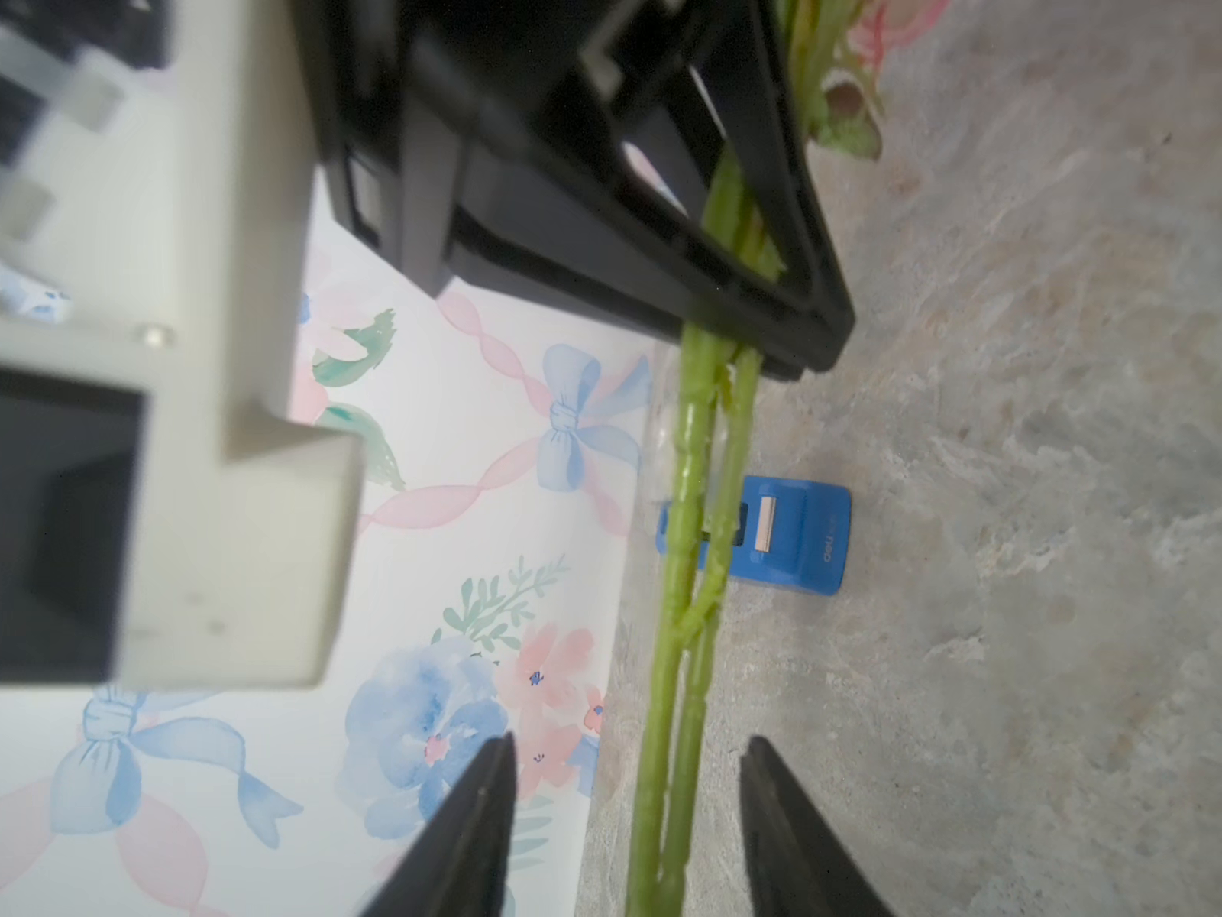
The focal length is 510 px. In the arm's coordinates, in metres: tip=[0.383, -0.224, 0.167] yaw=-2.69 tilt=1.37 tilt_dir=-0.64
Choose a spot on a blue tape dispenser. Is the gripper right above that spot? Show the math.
Blue tape dispenser: pixel (792, 539)
Where the gripper would land: (670, 759)
Gap right in the picture ≈ -0.074 m (measured parallel to the ground, though from here the point appears right of the landing spot)
Gap up in the picture ≈ 0.097 m
Picture right, in the arm's axes = (cos(yaw), sin(yaw)) = (cos(-2.69), sin(-2.69)) = (-0.900, -0.436)
Picture up, in the arm's axes = (-sin(yaw), cos(yaw)) = (0.436, -0.900)
Move = gap right × picture right + gap up × picture up = -0.074 × (-0.900, -0.436) + 0.097 × (0.436, -0.900) = (0.109, -0.055) m
Target = tip + move = (0.383, -0.224) + (0.109, -0.055) = (0.492, -0.279) m
Distance to move = √(0.109² + (-0.055)²) = 0.122 m
Lined up (within 0.02 m)? 0.122 ≥ 0.02, so no
